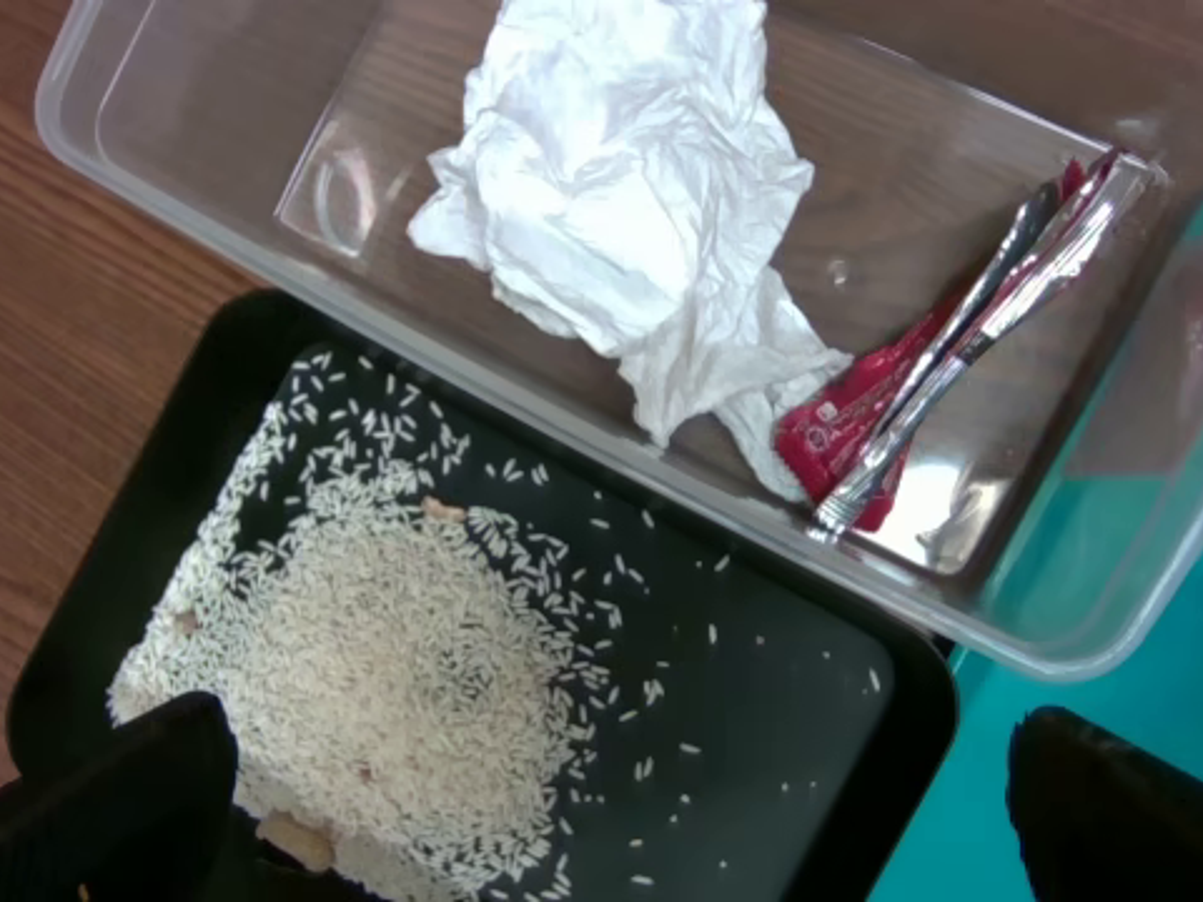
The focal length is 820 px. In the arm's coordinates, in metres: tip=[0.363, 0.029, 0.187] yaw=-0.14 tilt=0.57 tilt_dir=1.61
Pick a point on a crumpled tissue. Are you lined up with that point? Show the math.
Crumpled tissue: pixel (612, 186)
Where the gripper would land: (687, 604)
Gap right in the picture: about -0.023 m
Gap up in the picture: about 0.138 m
Picture right, in the arm's axes = (cos(yaw), sin(yaw)) = (cos(-0.14), sin(-0.14)) = (0.990, -0.140)
Picture up, in the arm's axes = (-sin(yaw), cos(yaw)) = (0.140, 0.990)
Move = gap right * picture right + gap up * picture up = -0.023 * (0.990, -0.140) + 0.138 * (0.140, 0.990) = (-0.003, 0.140) m
New position = tip + move = (0.363, 0.029) + (-0.003, 0.140) = (0.360, 0.169) m
Length of the move = sqrt((-0.003)^2 + 0.140^2) = 0.140 m
Lined up (within 0.02 m)? 0.140 >= 0.02, so no
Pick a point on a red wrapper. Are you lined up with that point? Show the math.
Red wrapper: pixel (830, 427)
Where the gripper would land: (687, 604)
Gap right in the picture: about 0.047 m
Gap up in the picture: about 0.059 m
Picture right, in the arm's axes = (cos(yaw), sin(yaw)) = (cos(-0.14), sin(-0.14)) = (0.990, -0.140)
Picture up, in the arm's axes = (-sin(yaw), cos(yaw)) = (0.140, 0.990)
Move = gap right * picture right + gap up * picture up = 0.047 * (0.990, -0.140) + 0.059 * (0.140, 0.990) = (0.055, 0.052) m
New position = tip + move = (0.363, 0.029) + (0.055, 0.052) = (0.418, 0.081) m
Length of the move = sqrt(0.055^2 + 0.052^2) = 0.076 m
Lined up (within 0.02 m)? 0.076 >= 0.02, so no
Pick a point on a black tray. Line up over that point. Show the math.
Black tray: pixel (828, 727)
Where the gripper would land: (687, 604)
Gap right in the picture: about 0.048 m
Gap up in the picture: about -0.041 m
Picture right, in the arm's axes = (cos(yaw), sin(yaw)) = (cos(-0.14), sin(-0.14)) = (0.990, -0.140)
Picture up, in the arm's axes = (-sin(yaw), cos(yaw)) = (0.140, 0.990)
Move = gap right * picture right + gap up * picture up = 0.048 * (0.990, -0.140) + (-0.041) * (0.140, 0.990) = (0.042, -0.047) m
New position = tip + move = (0.363, 0.029) + (0.042, -0.047) = (0.405, -0.018) m
Length of the move = sqrt(0.042^2 + (-0.047)^2) = 0.063 m
Already lined up (within 0.02 m)? 0.063 >= 0.02, so no
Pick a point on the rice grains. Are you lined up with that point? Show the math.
Rice grains: pixel (399, 677)
Where the gripper would land: (687, 604)
Gap right in the picture: about -0.104 m
Gap up in the picture: about -0.028 m
Picture right, in the arm's axes = (cos(yaw), sin(yaw)) = (cos(-0.14), sin(-0.14)) = (0.990, -0.140)
Picture up, in the arm's axes = (-sin(yaw), cos(yaw)) = (0.140, 0.990)
Move = gap right * picture right + gap up * picture up = -0.104 * (0.990, -0.140) + (-0.028) * (0.140, 0.990) = (-0.107, -0.013) m
New position = tip + move = (0.363, 0.029) + (-0.107, -0.013) = (0.256, 0.016) m
Length of the move = sqrt((-0.107)^2 + (-0.013)^2) = 0.108 m
Lined up (within 0.02 m)? 0.108 >= 0.02, so no
